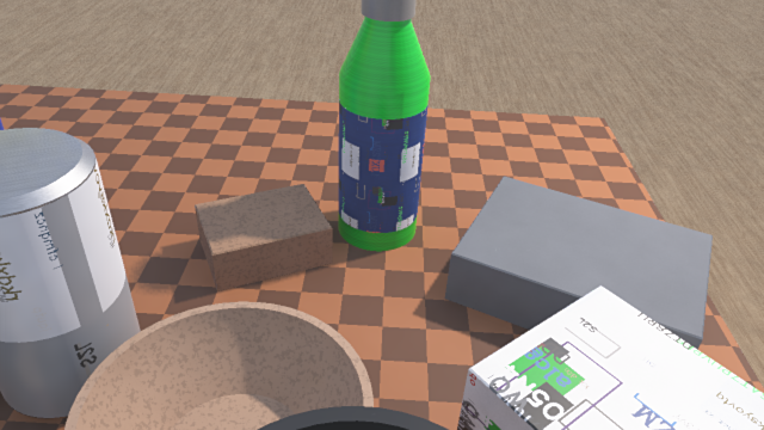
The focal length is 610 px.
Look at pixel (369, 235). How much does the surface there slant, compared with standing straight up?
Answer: 1°
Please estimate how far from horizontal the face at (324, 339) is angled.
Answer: 69°
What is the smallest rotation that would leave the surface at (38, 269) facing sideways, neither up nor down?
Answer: 0°
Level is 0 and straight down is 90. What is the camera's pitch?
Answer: 35°
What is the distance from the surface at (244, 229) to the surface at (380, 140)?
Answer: 4 in
